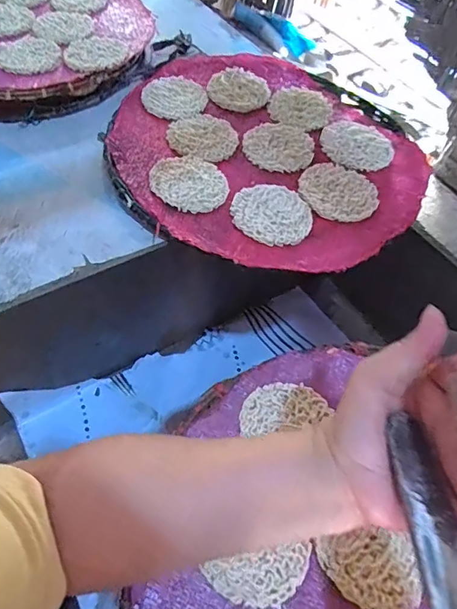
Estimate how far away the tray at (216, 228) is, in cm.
52.8
